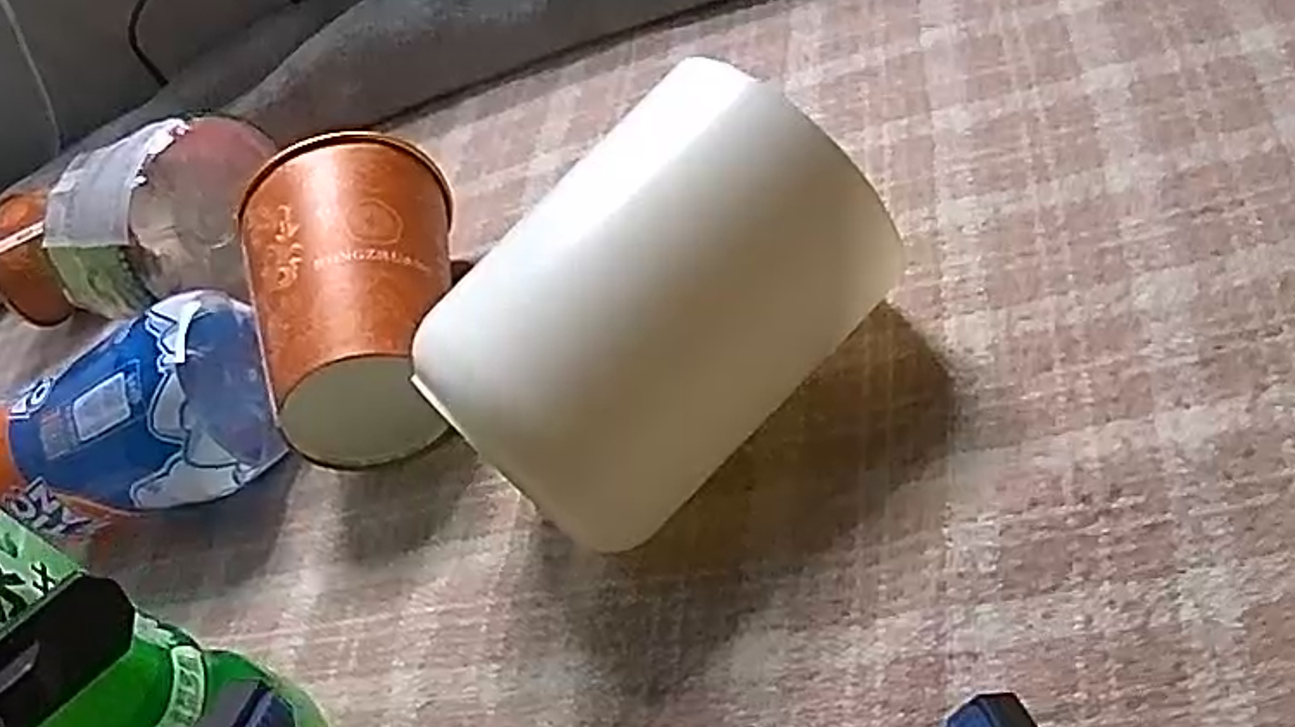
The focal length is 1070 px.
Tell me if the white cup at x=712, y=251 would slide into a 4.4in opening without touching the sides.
yes
